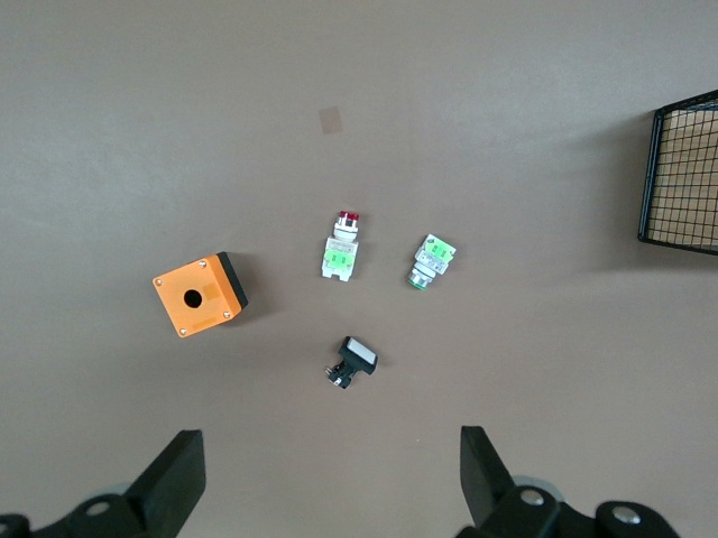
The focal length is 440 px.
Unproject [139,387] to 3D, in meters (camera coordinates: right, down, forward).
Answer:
(-0.307, 0.156, 0.595)

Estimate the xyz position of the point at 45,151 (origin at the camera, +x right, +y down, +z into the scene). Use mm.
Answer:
(-395, -152, 537)

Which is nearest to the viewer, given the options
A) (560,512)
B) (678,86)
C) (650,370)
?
(560,512)

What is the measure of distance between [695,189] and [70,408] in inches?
33.80

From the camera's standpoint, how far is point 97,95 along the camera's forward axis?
52.3 cm

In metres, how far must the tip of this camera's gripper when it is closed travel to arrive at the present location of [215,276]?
0.377

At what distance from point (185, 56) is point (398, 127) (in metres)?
0.266

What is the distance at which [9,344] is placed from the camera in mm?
588

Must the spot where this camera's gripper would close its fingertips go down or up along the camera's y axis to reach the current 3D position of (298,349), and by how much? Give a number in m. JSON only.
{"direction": "down", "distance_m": 0.038}

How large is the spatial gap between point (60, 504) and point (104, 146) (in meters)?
0.524

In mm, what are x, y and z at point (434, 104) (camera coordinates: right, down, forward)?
(85, -200, 513)

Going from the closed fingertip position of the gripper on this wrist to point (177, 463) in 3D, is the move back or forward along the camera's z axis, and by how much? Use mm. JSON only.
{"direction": "back", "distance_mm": 36}

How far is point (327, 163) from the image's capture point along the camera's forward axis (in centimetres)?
53.0

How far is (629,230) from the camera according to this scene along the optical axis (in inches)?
21.04

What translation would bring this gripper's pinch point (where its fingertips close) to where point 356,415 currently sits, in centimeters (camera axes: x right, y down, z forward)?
(0.2, 13.1, 42.9)

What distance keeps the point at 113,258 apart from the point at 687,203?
71.4 cm

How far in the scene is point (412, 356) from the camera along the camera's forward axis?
1.885 ft

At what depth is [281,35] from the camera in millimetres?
504

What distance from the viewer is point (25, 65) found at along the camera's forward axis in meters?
0.518

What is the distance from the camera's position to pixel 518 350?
568 mm

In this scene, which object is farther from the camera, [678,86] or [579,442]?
[579,442]

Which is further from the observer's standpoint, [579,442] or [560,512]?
[579,442]

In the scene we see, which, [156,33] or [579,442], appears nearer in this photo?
[156,33]

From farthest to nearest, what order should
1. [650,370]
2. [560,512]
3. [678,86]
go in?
1. [650,370]
2. [678,86]
3. [560,512]

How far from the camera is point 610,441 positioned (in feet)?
1.933

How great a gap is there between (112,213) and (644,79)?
665 mm

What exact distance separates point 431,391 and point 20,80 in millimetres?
643
